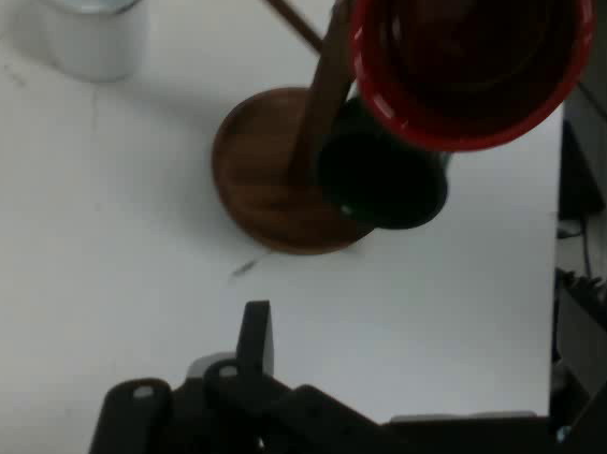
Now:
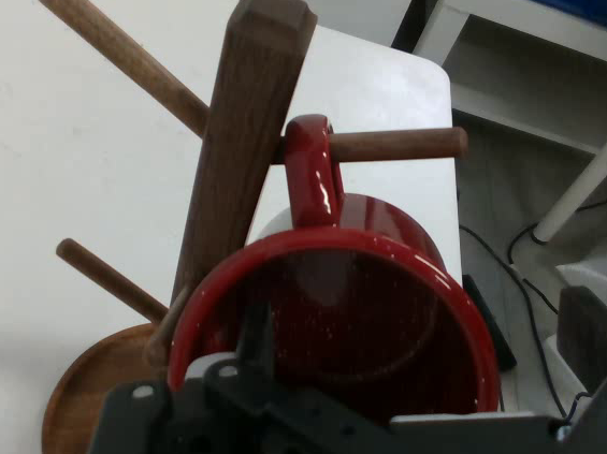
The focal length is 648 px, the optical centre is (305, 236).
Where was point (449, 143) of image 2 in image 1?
out of view
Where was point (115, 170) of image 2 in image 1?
out of view
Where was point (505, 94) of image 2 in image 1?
out of view
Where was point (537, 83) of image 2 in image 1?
out of view
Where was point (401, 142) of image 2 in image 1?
out of view
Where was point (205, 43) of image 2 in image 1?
out of view
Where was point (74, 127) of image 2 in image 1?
out of view
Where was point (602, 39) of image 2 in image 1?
out of view
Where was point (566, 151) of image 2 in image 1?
out of view
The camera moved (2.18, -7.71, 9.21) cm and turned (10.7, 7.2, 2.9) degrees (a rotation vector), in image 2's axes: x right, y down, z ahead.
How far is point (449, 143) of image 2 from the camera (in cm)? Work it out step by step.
In image 1: out of view, so can't triangulate
Depth ≈ 19.6 cm
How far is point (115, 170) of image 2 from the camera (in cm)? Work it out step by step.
In image 1: out of view, so can't triangulate
Depth ≈ 52.4 cm
